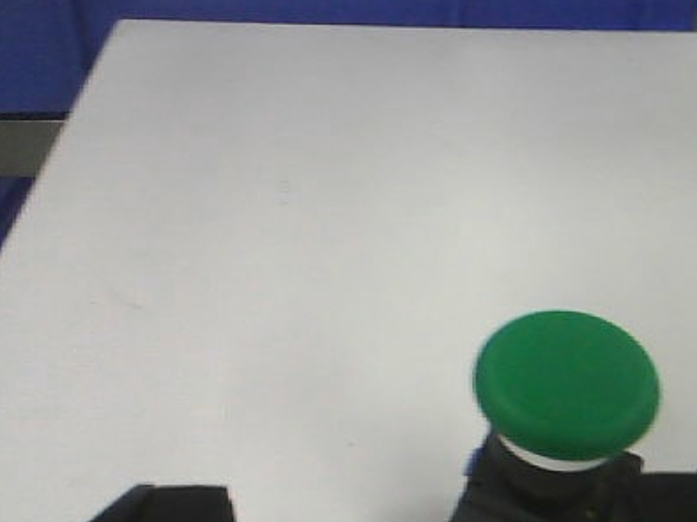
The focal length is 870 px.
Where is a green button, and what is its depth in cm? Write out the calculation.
Location: (568, 384)
Edge pixels: (474, 385), (658, 385)
Span in the image = 658 - 474 = 184 px
Physical span ≈ 3.7 cm
Distance = focal length · physical span / span in the image = 870 · 3.7 / 184 = 17.5 cm
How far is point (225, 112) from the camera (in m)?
0.380
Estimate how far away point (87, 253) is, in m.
0.308
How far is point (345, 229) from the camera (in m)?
0.324
